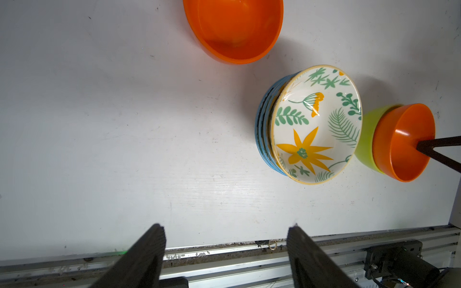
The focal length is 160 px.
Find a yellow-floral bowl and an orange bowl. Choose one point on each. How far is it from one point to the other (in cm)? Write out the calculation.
Yellow-floral bowl: pixel (316, 121), depth: about 22.2 cm
Orange bowl: pixel (236, 27), depth: about 21.4 cm
Gap in the image plane: about 16.0 cm
Depth gap = 22.2 - 21.4 = 0.8 cm
Total distance = sqrt(gap in the image plane^2 + depth gap^2) = sqrt(16.0^2 + 0.8^2) = 16.0 cm
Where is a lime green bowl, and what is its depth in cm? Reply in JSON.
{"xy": [364, 151], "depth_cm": 26.9}
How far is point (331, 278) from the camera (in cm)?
6.0
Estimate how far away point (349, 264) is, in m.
0.363
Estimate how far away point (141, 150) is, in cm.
21.0
